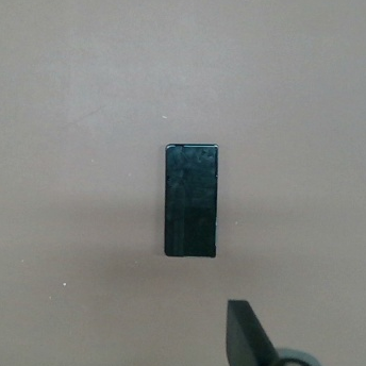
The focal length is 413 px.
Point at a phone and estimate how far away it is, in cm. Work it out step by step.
Position in the image: (192, 200)
Edge pixels: (190, 255), (191, 143)
Size in the image = sqrt((191 - 190)^2 + (255 - 143)^2) = 112 px
Real size ≈ 15.6 cm
Depth = focal length * real size / size in the image = 413 * 15.6 / 112 = 57.5 cm
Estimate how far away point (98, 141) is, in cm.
57.7
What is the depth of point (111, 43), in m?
0.567
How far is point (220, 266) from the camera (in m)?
0.582
